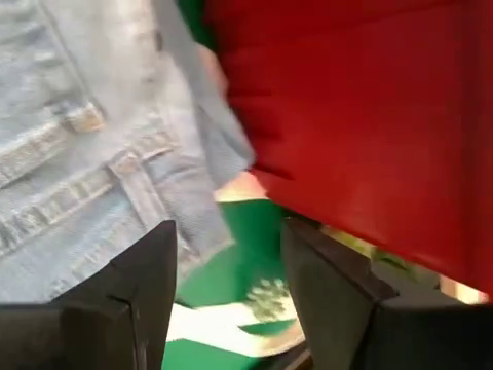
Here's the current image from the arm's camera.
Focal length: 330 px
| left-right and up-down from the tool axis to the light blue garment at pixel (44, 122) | Left: 105 mm / up: 21 mm |
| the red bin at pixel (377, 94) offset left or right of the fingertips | Right: 74 mm |
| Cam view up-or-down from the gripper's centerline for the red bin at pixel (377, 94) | Up |
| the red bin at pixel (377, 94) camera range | 155 mm |
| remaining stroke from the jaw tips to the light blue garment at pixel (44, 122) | 109 mm |
